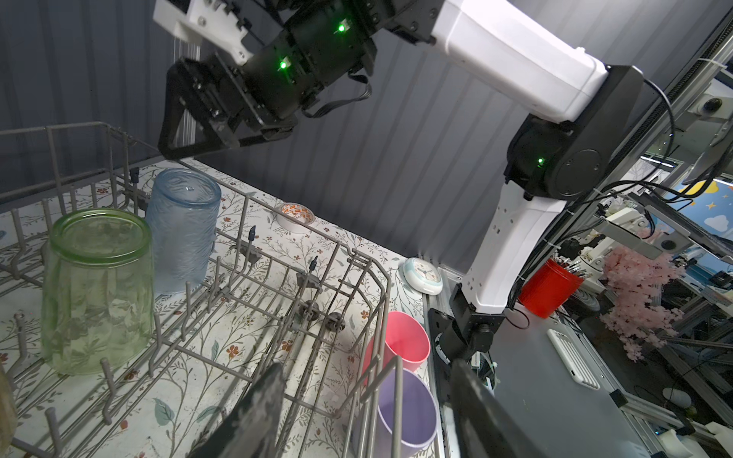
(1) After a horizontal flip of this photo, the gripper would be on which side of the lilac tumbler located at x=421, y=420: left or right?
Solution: right
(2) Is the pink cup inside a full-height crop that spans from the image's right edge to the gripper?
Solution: yes
